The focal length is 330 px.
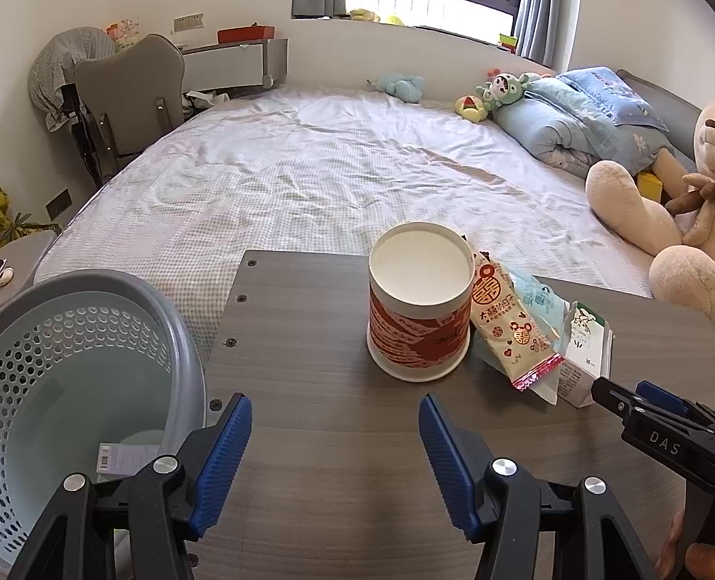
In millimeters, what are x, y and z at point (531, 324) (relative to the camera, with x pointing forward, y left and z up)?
(196, -116, -20)

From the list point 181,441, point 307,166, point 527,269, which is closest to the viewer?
point 181,441

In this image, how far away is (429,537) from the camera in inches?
5.43

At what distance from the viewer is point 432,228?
172mm

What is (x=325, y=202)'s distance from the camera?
0.554 m

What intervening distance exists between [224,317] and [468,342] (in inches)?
7.00

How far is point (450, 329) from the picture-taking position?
16.7 centimetres

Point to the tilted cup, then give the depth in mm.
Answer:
(420,303), 148 mm

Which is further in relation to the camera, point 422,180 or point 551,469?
point 422,180

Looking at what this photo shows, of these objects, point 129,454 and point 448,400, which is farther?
point 129,454

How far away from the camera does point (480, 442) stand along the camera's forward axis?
8.5 cm

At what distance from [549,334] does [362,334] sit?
0.137 m

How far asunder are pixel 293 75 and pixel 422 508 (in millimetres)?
1800

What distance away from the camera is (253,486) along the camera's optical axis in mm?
149

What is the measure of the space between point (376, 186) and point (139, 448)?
0.588 metres

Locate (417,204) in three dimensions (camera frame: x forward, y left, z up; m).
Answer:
(0.585, -0.110, 0.158)

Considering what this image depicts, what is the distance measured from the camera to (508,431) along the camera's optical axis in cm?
18.8

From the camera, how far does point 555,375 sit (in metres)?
0.195
